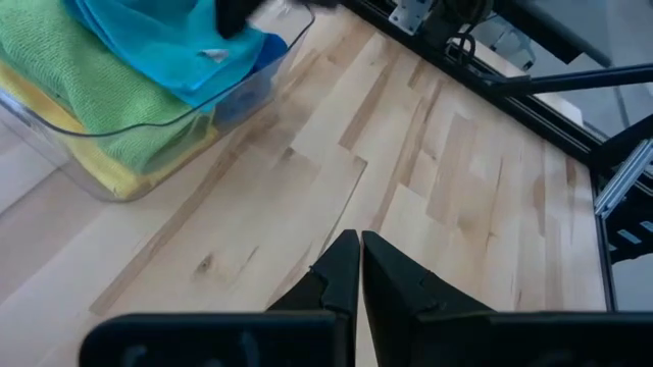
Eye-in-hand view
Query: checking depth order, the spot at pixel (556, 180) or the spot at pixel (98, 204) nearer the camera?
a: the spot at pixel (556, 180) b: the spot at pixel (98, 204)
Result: b
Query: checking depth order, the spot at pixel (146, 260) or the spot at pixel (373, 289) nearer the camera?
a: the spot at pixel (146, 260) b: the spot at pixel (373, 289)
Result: b
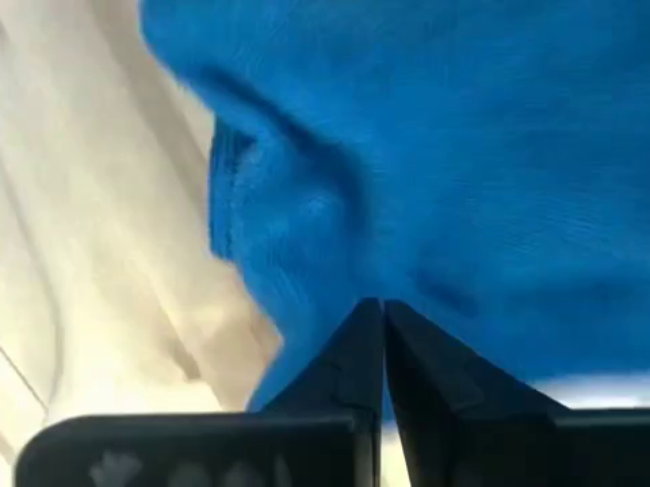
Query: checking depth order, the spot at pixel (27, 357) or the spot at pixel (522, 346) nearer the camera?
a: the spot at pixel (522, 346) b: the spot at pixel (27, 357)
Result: a
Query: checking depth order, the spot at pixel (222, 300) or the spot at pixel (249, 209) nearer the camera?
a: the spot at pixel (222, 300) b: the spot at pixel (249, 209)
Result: b
